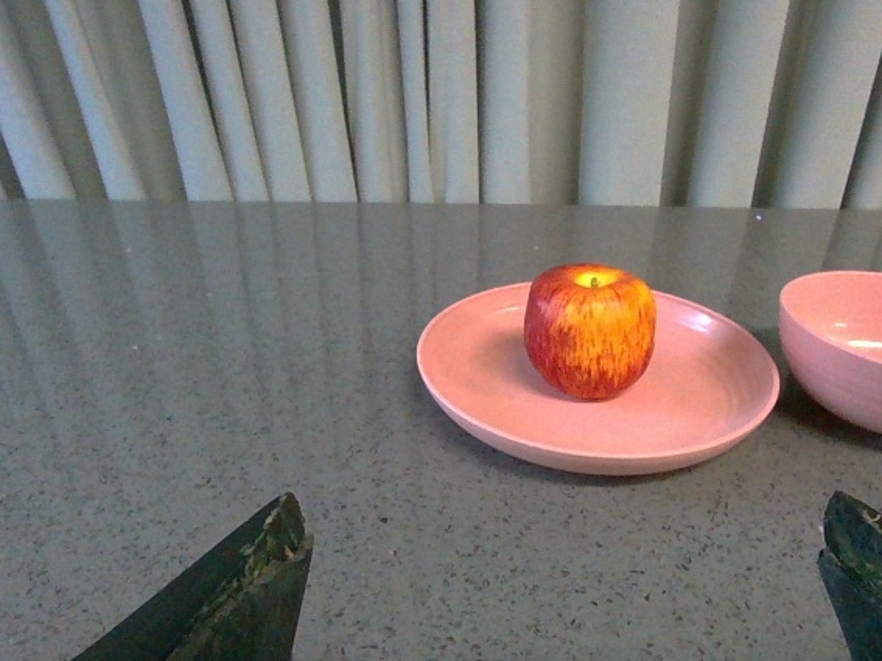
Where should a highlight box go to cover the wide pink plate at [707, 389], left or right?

right

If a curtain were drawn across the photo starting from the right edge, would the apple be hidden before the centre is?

yes

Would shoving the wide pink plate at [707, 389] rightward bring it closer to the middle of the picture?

no

